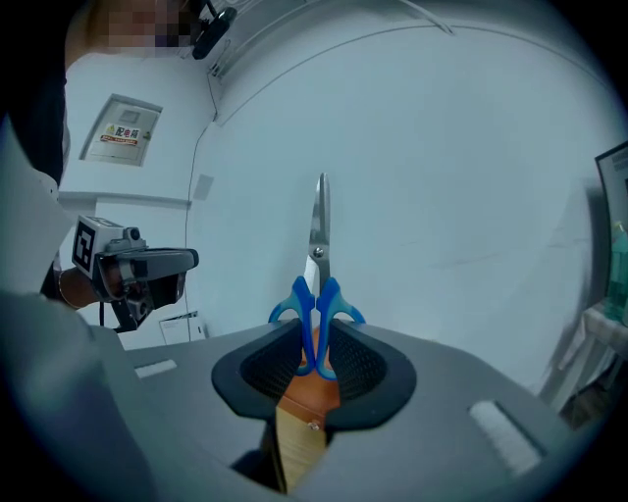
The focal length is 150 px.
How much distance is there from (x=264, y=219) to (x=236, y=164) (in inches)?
17.72

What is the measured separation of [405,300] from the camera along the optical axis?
381 millimetres

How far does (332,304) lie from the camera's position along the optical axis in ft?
0.352

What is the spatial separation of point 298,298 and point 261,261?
0.586m

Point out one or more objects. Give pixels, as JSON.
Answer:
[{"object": "scissors", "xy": [319, 258]}]

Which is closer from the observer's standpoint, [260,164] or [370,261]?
[370,261]

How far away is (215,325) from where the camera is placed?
91.1 cm

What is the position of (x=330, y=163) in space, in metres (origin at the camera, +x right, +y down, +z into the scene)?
(0.052, -0.304, 0.479)

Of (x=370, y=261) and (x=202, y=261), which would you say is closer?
(x=370, y=261)

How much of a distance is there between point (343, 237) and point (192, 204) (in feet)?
3.789

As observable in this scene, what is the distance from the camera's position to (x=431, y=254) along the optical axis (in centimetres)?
34.6

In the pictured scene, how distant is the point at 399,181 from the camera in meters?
0.377

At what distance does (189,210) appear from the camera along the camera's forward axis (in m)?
0.901

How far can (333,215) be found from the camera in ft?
1.586

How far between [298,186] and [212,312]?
41.64 inches

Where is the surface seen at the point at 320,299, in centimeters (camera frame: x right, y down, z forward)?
(0.4, 3.8, 10.9)

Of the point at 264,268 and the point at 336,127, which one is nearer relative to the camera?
the point at 336,127

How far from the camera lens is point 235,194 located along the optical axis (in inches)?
29.33
